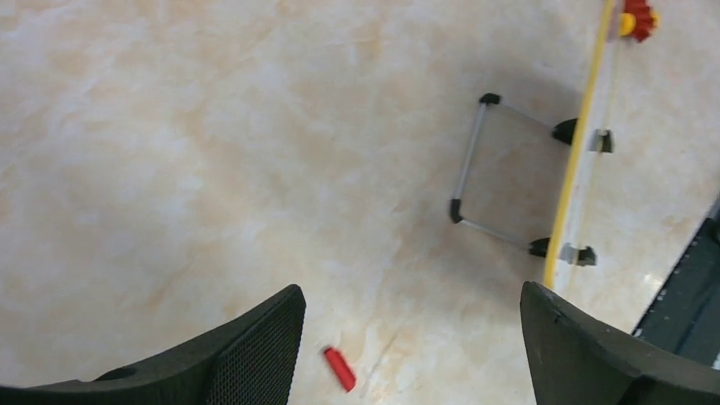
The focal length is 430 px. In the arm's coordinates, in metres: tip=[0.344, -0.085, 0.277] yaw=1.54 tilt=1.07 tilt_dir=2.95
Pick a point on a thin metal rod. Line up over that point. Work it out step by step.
Thin metal rod: pixel (483, 106)
Where the gripper would land: (333, 307)
Gap right in the picture ~ 0.157 m
Gap up in the picture ~ 0.223 m
Picture right, in the arm's axes = (cos(yaw), sin(yaw)) = (cos(1.54), sin(1.54)) = (0.031, 1.000)
Picture up, in the arm's axes = (-sin(yaw), cos(yaw)) = (-1.000, 0.031)
Move = gap right * picture right + gap up * picture up = 0.157 * (0.031, 1.000) + 0.223 * (-1.000, 0.031) = (-0.218, 0.164) m
Target = tip + move = (0.344, -0.085) + (-0.218, 0.164) = (0.126, 0.079) m
Length of the move = sqrt((-0.218)**2 + 0.164**2) = 0.273 m
Lined up to begin with (within 0.02 m)? 0.273 >= 0.02, so no
